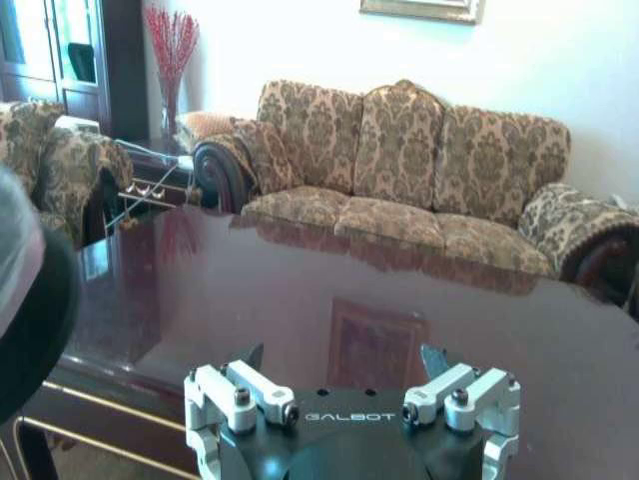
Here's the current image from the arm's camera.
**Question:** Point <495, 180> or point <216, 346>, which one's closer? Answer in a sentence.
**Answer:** Comparing point <216, 346> and point <495, 180>, the smaller distance from the camera belongs to point <216, 346>.

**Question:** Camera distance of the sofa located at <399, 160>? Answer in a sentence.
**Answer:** From the look of it, the sofa located at <399, 160> is 2.19 m from the camera.

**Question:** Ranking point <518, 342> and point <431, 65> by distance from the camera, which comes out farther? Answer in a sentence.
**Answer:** Depth comparison of point <518, 342> and point <431, 65>: the farther is point <431, 65>.

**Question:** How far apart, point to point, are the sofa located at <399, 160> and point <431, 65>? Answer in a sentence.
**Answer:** The sofa located at <399, 160> and point <431, 65> are 0.63 m apart.

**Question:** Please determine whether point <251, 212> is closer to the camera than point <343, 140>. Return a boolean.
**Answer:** True

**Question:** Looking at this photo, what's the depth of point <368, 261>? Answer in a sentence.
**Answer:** The image puts point <368, 261> at a depth of 1.18 m.

